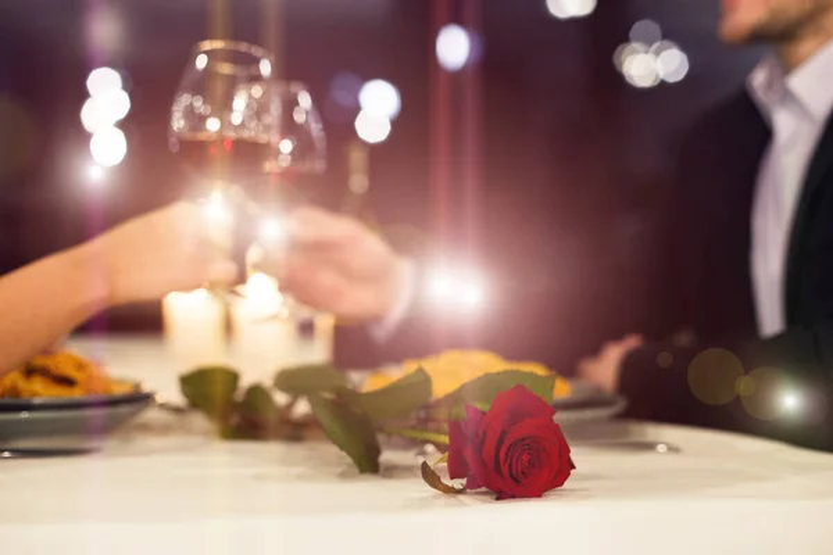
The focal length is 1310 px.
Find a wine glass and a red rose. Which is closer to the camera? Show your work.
Wine glass: pixel (224, 129), depth: about 98.6 cm
Red rose: pixel (510, 447), depth: about 72.6 cm
Comparison: 72.6 < 98.6
Closer: red rose
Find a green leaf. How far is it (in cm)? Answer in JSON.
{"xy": [489, 393], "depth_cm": 77.7}
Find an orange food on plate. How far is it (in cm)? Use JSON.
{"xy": [460, 371], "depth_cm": 91.4}
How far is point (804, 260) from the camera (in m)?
1.314
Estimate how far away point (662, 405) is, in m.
1.062
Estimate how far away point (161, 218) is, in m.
0.883
